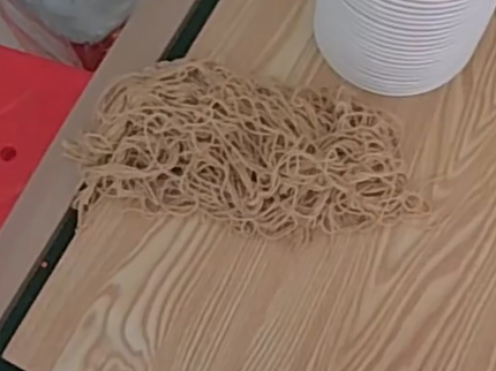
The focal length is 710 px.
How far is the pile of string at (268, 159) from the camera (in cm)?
65.0
